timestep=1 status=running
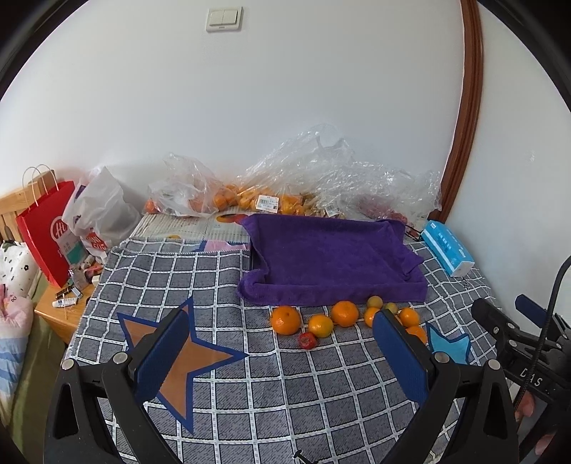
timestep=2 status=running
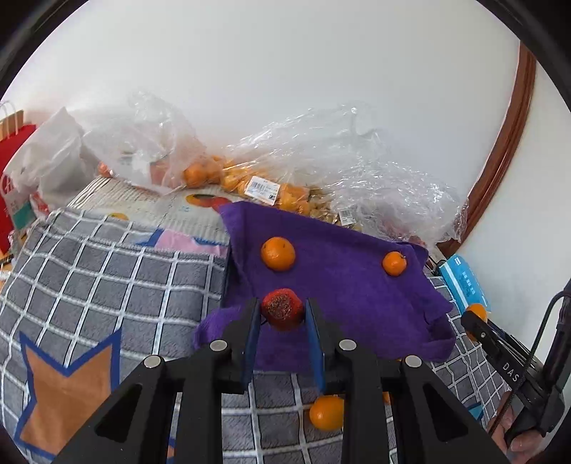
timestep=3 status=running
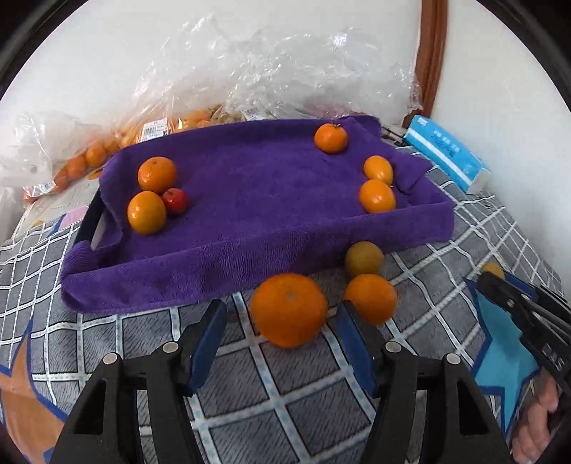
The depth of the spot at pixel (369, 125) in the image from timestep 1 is 517 mm.
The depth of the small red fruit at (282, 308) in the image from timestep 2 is 110 mm.
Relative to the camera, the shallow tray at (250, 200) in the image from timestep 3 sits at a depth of 189 mm.
